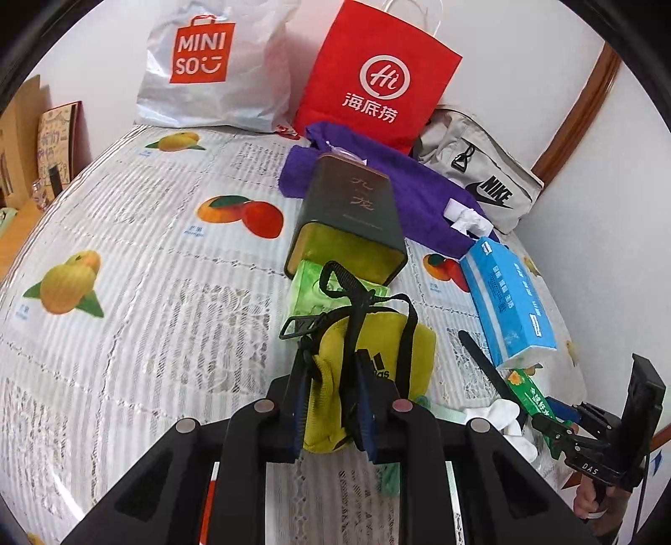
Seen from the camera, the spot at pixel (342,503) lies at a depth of 11.5 centimeters.
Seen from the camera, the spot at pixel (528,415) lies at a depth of 20.4 centimeters.
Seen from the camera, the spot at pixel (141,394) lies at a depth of 11.0 centimeters.
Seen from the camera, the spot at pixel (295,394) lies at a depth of 8.1 centimeters.
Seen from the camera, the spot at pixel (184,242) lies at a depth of 18.3 centimeters.
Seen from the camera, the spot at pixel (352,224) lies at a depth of 16.7 centimeters.
